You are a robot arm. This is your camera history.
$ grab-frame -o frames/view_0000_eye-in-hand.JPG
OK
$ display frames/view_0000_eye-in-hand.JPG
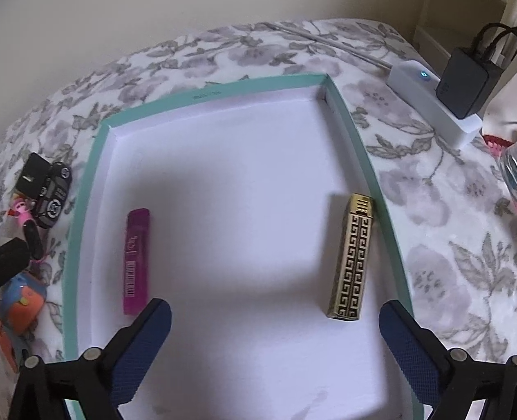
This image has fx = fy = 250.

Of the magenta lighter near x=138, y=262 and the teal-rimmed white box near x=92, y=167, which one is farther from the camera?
The teal-rimmed white box.

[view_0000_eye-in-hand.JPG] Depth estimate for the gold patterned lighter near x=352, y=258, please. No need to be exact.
Approx. 5 in.

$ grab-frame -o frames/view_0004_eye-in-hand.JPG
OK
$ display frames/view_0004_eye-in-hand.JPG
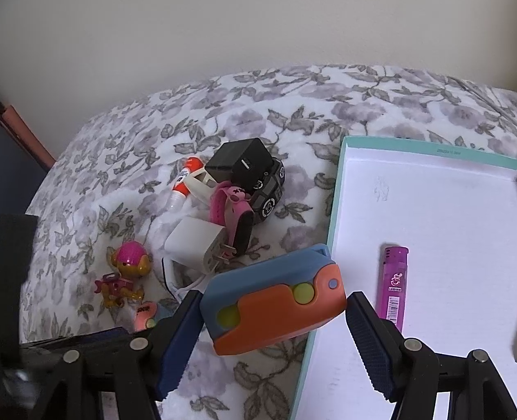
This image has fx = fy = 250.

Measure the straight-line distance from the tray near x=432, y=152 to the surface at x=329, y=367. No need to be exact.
Approx. 9 in.

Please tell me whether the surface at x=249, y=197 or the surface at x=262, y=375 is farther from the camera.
The surface at x=249, y=197.

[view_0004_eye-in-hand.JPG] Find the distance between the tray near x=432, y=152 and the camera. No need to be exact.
Approx. 8 in.

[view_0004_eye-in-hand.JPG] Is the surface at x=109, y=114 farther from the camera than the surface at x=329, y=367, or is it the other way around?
The surface at x=109, y=114.

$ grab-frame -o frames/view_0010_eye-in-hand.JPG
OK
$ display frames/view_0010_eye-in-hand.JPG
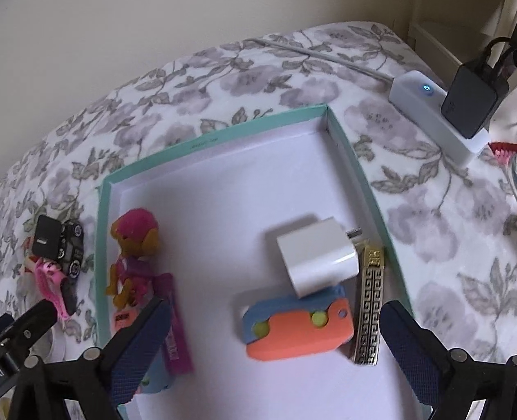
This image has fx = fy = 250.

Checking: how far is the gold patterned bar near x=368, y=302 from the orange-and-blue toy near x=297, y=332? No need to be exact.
Approx. 2 in.

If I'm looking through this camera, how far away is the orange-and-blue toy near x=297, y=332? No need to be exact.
Approx. 6 in.

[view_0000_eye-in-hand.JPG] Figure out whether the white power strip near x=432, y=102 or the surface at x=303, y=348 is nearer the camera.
The surface at x=303, y=348.

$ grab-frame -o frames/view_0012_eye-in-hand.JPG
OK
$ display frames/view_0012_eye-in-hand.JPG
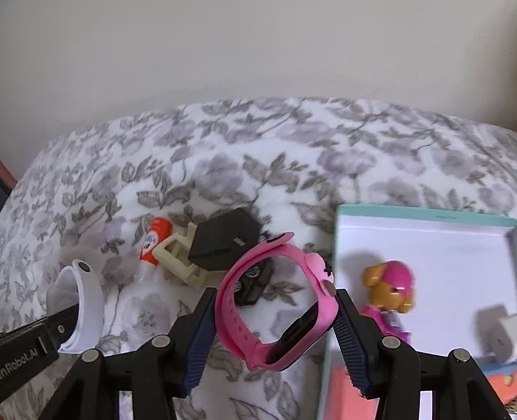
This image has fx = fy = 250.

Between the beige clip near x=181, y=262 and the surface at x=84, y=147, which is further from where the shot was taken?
The surface at x=84, y=147.

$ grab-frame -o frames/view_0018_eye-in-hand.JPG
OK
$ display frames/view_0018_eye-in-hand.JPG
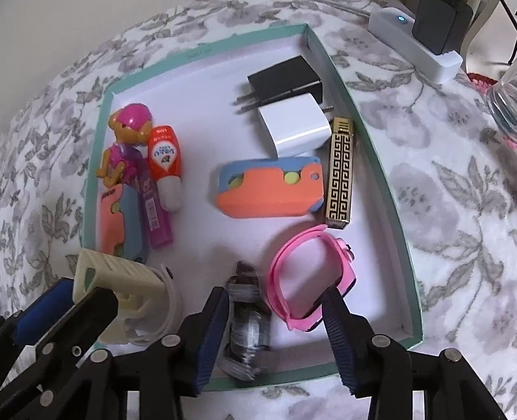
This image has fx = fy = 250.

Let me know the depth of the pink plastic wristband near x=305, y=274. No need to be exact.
Approx. 6 in.

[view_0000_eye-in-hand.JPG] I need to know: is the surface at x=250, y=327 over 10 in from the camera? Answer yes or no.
No.

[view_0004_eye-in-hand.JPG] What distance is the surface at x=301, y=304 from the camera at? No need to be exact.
Approx. 4 in.

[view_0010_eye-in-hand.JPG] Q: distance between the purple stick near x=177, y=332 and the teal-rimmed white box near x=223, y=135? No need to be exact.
Approx. 7 in.

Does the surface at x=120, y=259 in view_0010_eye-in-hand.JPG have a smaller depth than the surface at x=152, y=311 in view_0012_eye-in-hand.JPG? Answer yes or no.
Yes.

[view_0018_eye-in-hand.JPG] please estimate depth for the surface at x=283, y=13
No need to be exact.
Approx. 10 in.

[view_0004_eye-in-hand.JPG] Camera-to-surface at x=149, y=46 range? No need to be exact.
Approx. 18 in.

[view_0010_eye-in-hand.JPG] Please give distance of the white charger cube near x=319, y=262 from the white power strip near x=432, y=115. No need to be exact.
Approx. 7 in.

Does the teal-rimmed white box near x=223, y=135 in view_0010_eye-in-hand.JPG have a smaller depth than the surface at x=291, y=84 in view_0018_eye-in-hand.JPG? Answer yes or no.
No.

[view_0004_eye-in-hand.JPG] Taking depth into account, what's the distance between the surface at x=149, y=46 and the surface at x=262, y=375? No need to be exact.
Approx. 26 in.

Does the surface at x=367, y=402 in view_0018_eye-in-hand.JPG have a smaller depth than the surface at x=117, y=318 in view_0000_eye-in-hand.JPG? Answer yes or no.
Yes.

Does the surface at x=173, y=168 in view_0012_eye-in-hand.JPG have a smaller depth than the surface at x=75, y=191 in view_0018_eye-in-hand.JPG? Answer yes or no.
No.

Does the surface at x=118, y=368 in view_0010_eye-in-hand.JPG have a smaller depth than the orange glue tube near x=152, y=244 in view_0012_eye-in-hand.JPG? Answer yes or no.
Yes.

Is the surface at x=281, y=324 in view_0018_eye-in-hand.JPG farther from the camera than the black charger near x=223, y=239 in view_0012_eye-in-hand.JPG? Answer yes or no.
No.

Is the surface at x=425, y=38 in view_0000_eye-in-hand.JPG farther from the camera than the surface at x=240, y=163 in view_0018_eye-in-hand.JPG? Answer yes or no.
Yes.

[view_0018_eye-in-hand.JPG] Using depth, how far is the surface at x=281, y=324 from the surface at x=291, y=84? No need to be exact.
Approx. 7 in.

